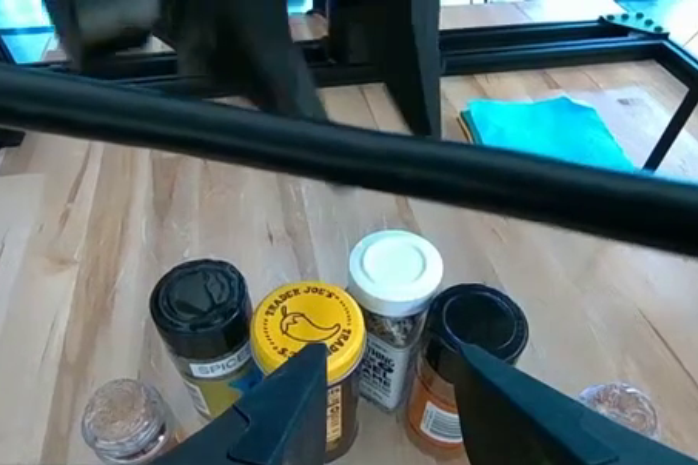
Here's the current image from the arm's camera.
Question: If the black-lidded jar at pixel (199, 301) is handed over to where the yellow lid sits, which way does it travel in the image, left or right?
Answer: right

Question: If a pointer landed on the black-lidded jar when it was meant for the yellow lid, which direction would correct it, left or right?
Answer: right

